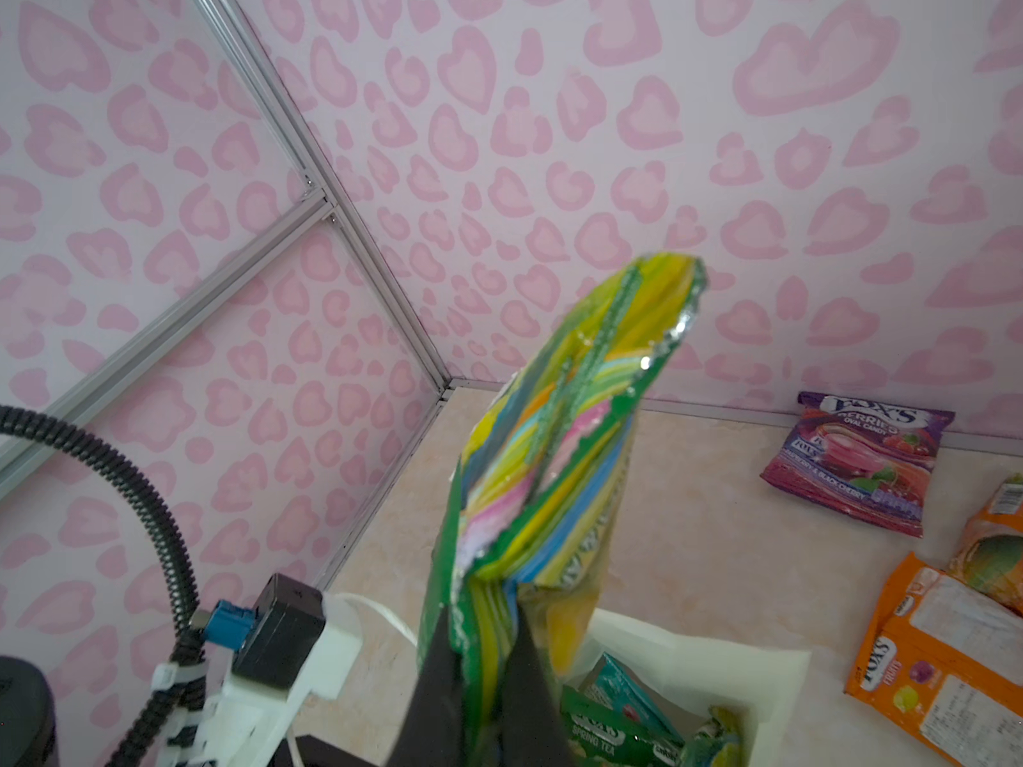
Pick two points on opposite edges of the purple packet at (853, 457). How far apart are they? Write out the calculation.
Real size ≈ 12.9 cm
Edges: (839, 511), (869, 400)
Size in pixels = √((869 − 839)² + (511 − 400)²) = 115 px
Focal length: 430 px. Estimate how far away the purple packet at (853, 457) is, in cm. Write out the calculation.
Depth = focal length × real size / size in pixels = 430 × 12.9 / 115 = 48.2 cm
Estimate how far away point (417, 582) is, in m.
0.60
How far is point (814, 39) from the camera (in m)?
0.33
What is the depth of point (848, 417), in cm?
47.1
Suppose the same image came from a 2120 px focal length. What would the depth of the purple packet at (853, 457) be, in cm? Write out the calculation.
Depth = focal length × real size / size in pixels = 2120 × 12.9 / 115 = 237.8 cm
